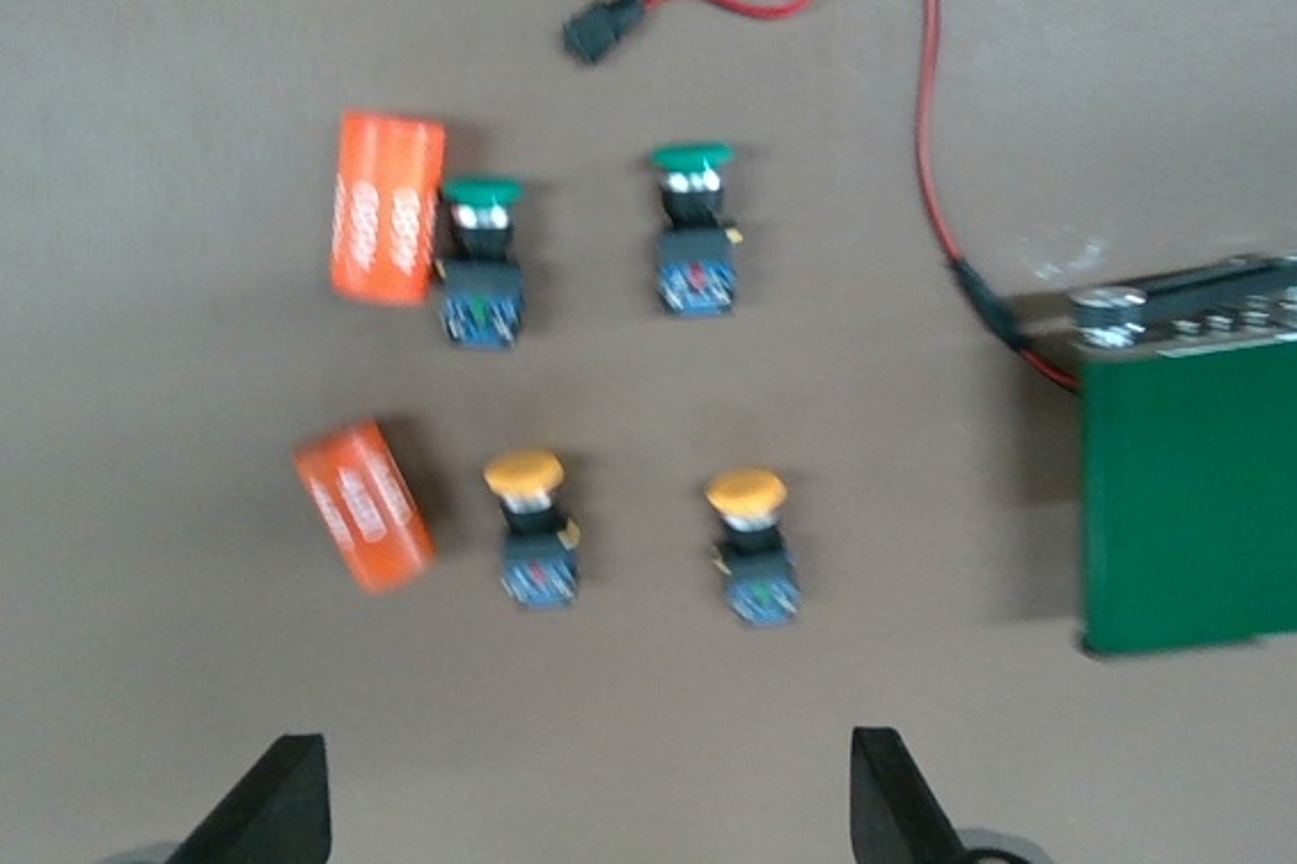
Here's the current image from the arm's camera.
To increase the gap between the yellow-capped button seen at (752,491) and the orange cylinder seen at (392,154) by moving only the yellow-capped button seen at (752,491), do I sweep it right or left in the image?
Right.
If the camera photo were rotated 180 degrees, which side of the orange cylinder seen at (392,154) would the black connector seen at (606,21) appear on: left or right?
Left.
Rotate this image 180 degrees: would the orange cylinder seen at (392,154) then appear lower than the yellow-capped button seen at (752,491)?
Yes.
